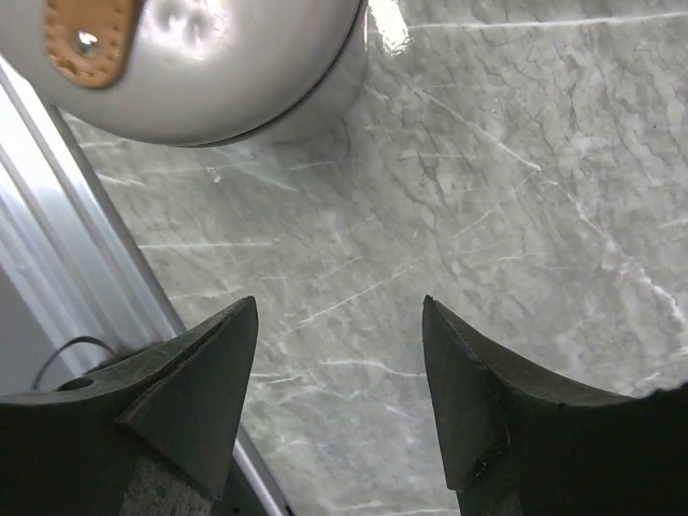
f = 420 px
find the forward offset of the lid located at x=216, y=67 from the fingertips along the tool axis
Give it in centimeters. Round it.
2 cm in the pointing direction.
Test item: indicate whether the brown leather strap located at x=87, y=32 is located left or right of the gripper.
Hmm, left.
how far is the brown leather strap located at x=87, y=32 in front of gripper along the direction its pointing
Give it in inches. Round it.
Roughly 1 in ahead of the tips.
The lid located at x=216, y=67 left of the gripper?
yes
